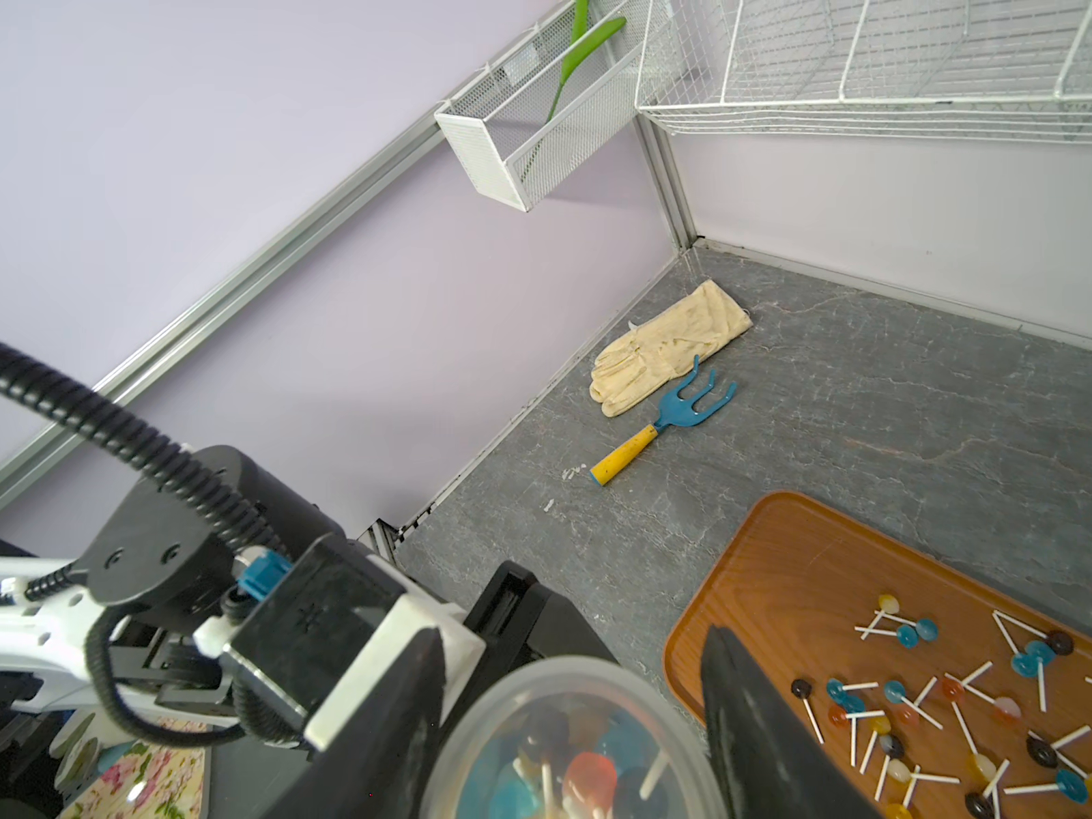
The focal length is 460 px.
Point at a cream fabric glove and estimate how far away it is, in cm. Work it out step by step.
Pixel: (652, 353)
Endpoints: (590, 394), (734, 301)
Size in pixels = sqrt((734 - 590)^2 + (394 - 301)^2) = 171 px
Physical size ≈ 24.4 cm
Distance from the camera = focal length * physical size / size in pixels = 460 * 24.4 / 171 = 65.6 cm
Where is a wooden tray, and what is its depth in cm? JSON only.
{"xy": [802, 572], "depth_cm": 43.5}
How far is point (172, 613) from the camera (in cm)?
16.1
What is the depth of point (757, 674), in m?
0.079
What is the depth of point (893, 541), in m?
0.410
